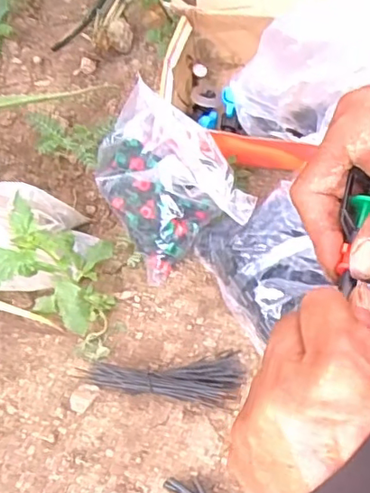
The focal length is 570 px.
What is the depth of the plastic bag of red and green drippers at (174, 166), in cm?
66.6
